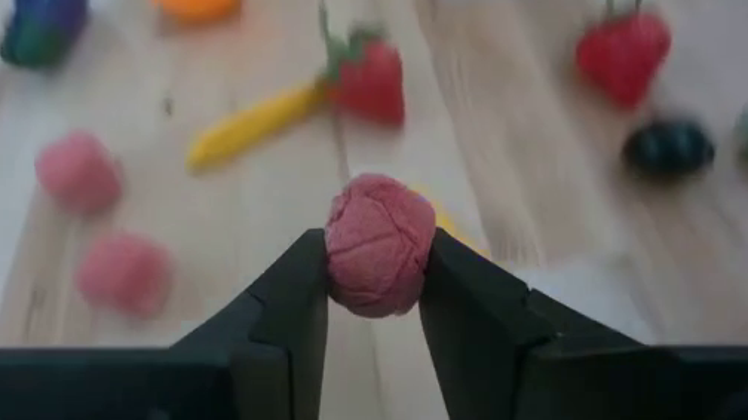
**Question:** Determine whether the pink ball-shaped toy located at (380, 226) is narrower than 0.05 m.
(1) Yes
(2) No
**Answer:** (1)

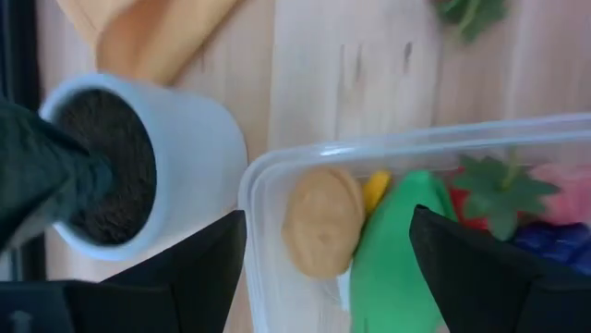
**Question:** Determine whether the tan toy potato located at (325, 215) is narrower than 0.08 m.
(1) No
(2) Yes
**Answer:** (2)

